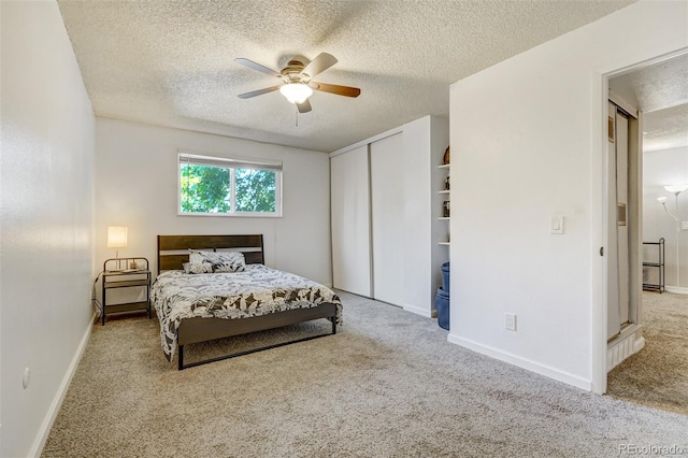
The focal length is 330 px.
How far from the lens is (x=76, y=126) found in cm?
278

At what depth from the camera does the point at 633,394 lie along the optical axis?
7.05ft

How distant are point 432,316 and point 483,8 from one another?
10.3ft

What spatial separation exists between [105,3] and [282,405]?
107 inches

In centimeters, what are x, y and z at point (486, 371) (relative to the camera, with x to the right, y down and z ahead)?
(109, 109, 251)

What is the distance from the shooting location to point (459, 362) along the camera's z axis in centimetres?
267

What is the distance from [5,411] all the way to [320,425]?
4.46ft

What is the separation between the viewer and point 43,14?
177 centimetres

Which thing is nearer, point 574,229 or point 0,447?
point 0,447

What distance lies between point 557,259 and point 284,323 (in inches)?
92.5

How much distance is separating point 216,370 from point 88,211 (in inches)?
92.4

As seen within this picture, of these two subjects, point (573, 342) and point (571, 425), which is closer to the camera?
point (571, 425)

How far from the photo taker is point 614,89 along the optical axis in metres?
2.71

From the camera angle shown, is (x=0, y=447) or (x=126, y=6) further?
(x=126, y=6)

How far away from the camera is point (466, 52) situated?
2588mm

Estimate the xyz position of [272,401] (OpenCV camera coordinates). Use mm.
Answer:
(-457, 1103, 2094)

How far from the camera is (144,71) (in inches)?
114

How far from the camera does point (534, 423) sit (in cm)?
184

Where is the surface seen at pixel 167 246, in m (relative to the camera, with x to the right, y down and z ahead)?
(-2.42, 0.24, 4.47)

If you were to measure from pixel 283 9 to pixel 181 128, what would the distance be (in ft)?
10.2

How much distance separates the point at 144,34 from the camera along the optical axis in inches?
92.4

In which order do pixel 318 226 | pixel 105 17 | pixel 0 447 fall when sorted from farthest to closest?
1. pixel 318 226
2. pixel 105 17
3. pixel 0 447

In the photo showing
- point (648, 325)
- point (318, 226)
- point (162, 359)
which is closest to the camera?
point (162, 359)
